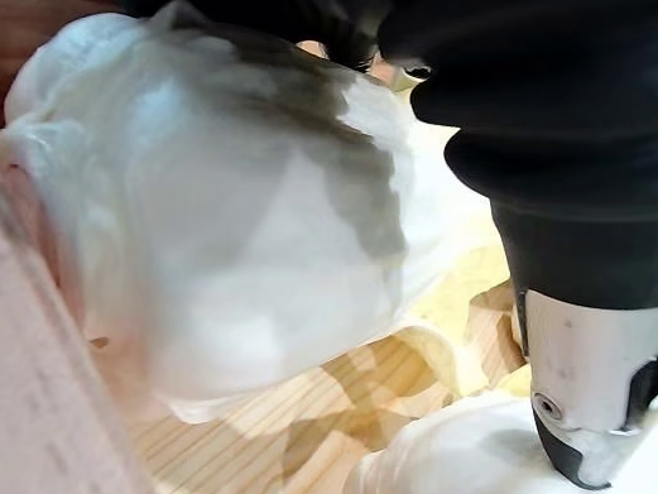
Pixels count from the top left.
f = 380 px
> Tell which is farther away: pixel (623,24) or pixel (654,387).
pixel (654,387)
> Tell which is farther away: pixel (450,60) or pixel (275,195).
pixel (275,195)
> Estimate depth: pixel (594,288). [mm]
65
